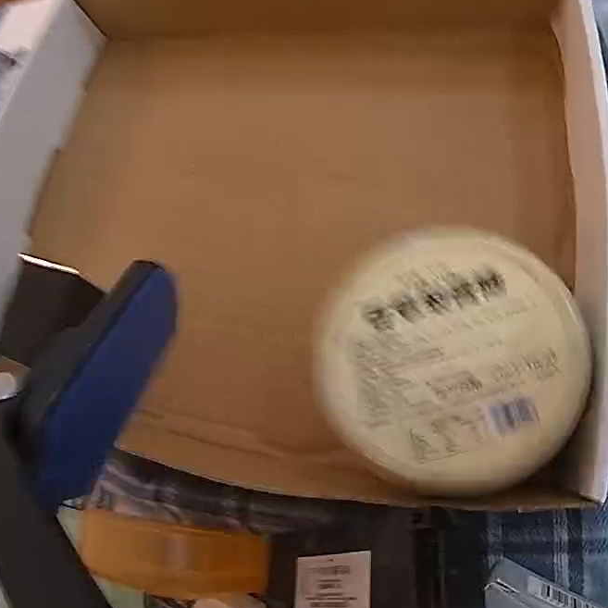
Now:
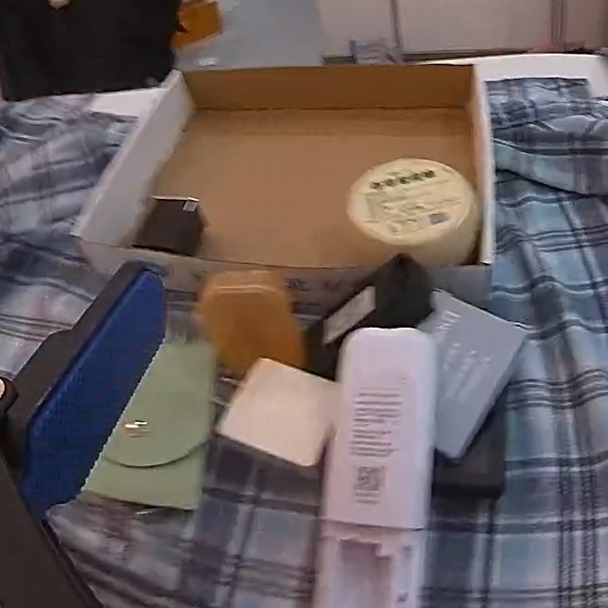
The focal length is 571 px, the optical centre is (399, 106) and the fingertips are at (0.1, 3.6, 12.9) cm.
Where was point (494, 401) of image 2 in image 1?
out of view
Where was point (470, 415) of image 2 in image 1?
out of view
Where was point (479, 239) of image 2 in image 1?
[587, 429]
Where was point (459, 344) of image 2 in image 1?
out of view
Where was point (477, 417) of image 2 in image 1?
out of view
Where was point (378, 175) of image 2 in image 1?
[381, 285]
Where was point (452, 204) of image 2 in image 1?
[542, 373]
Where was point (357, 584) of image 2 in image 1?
out of view
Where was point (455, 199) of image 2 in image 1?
[550, 359]
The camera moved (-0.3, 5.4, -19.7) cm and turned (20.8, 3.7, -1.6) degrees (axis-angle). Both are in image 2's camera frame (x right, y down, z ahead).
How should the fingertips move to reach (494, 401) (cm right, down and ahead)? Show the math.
Same point in image 1: out of view, so can't triangulate
Depth by eye ≈ 22.5 cm
Right of the camera ≈ 4.2 cm
Down from the camera ≈ 13.1 cm
Offset = (right, down, depth) − fingertips = (4.2, 13.1, 22.5) − (0.1, 3.6, 12.9) = (4.1, 9.5, 9.6) cm
Is that point where the fingertips would close? no
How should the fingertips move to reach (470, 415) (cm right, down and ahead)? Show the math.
Same point in image 1: out of view, so can't triangulate
Depth by eye ≈ 20.3 cm
Right of the camera ≈ 2.9 cm
Down from the camera ≈ 12.4 cm
Offset = (right, down, depth) − fingertips = (2.9, 12.4, 20.3) − (0.1, 3.6, 12.9) = (2.8, 8.8, 7.4) cm
Is that point where the fingertips would close? no
